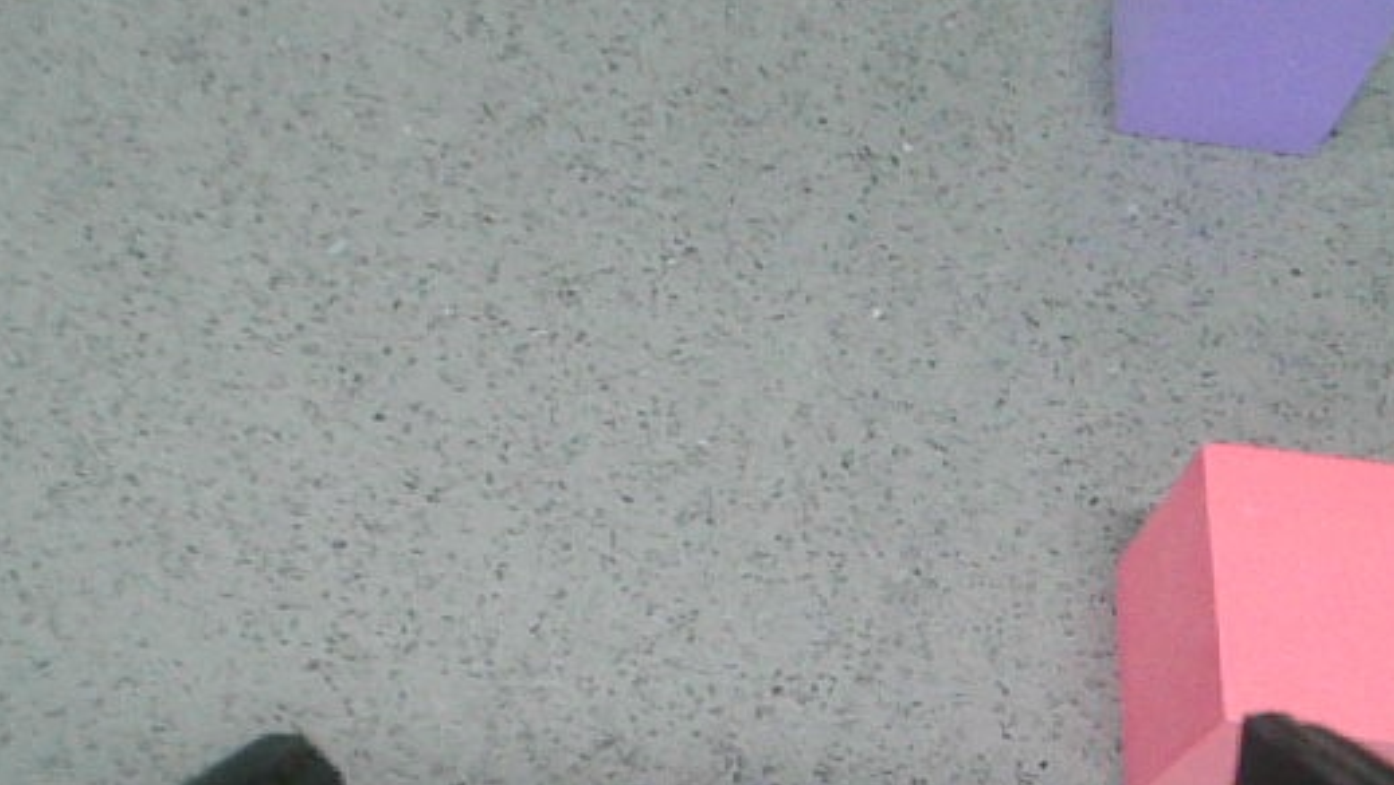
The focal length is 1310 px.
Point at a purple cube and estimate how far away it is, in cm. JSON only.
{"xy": [1261, 28], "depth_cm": 35.5}
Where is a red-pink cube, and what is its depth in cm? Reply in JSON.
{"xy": [1328, 622], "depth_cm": 25.2}
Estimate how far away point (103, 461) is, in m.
0.31
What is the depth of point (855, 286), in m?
0.36
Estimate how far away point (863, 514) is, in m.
0.32
